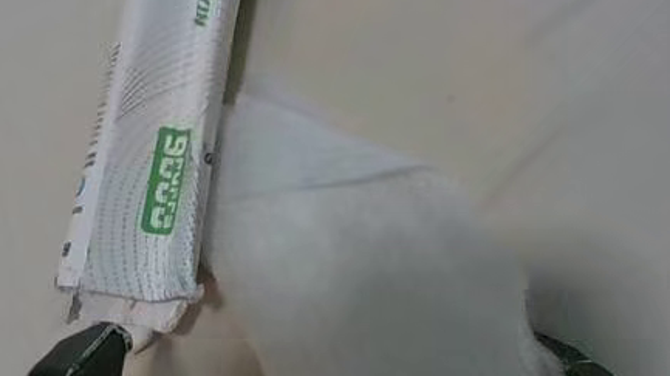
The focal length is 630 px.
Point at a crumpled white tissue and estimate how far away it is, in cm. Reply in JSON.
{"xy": [396, 341], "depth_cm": 9.5}
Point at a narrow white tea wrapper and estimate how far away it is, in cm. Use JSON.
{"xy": [153, 155], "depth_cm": 11.9}
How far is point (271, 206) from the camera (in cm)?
11.4
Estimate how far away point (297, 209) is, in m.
0.111
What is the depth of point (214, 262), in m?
0.116
